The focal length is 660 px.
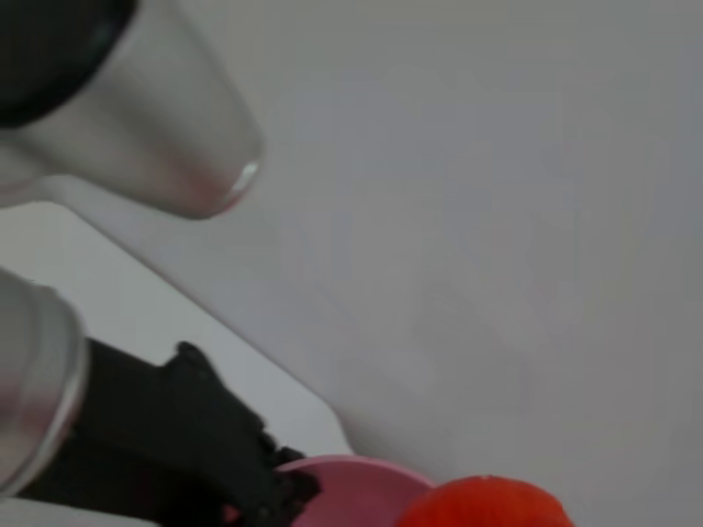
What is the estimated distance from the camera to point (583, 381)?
38.2 cm

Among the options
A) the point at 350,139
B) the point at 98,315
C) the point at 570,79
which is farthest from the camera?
the point at 98,315

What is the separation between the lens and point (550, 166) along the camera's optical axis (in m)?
0.36

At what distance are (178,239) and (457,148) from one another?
293 mm

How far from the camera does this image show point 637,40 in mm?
314

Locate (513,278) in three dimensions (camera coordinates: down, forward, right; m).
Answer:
(0.008, 0.393, 0.091)

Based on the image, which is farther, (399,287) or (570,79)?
(399,287)

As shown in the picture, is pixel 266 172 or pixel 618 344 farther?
pixel 266 172

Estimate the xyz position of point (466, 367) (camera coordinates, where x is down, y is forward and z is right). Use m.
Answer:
(0.067, 0.433, 0.070)

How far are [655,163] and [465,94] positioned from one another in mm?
108

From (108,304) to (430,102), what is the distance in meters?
0.33

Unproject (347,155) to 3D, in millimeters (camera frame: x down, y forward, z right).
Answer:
(-73, 440, -7)

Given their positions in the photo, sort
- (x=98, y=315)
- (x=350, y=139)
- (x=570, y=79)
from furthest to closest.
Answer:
1. (x=98, y=315)
2. (x=350, y=139)
3. (x=570, y=79)

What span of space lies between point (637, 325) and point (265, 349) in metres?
0.30

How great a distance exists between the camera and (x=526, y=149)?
36.4 cm

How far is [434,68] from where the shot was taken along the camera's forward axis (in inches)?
15.05

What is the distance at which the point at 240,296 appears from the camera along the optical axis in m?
0.56

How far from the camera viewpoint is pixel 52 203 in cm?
66.5

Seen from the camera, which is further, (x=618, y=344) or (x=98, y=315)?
(x=98, y=315)

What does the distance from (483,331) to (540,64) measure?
0.533ft

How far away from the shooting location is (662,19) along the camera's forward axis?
0.30 metres

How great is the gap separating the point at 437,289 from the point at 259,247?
0.16 meters

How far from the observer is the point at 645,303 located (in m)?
0.35
